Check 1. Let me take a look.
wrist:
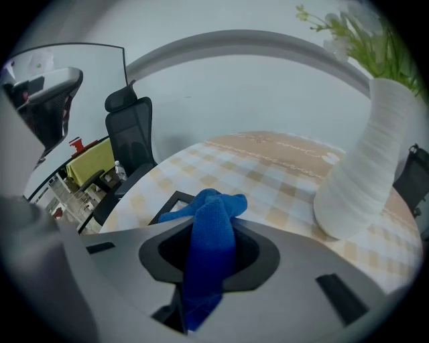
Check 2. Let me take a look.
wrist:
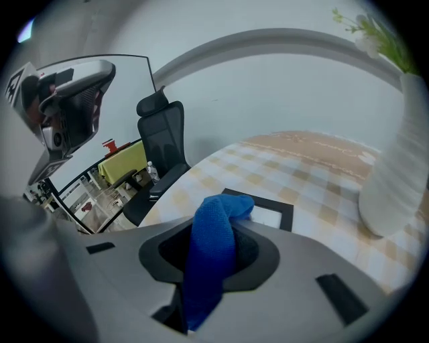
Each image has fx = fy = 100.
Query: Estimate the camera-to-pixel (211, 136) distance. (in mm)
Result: 1102 millimeters.
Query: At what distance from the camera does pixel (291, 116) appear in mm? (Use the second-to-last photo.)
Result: 729 millimeters.
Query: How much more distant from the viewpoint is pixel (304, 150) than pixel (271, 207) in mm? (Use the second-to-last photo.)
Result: 148 millimeters.
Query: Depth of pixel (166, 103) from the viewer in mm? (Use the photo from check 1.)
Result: 888 millimeters.
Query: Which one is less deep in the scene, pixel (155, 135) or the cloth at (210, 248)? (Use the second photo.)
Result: The cloth at (210, 248).
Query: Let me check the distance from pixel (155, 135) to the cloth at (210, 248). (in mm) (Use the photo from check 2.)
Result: 850 millimeters.
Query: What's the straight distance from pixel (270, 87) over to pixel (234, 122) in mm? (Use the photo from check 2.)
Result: 441 millimeters.
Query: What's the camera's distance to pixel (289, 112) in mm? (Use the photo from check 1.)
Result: 717 millimeters.
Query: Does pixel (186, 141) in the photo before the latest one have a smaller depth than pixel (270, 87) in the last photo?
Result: Nope.
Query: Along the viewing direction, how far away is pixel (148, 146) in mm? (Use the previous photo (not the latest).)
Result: 607 millimeters.
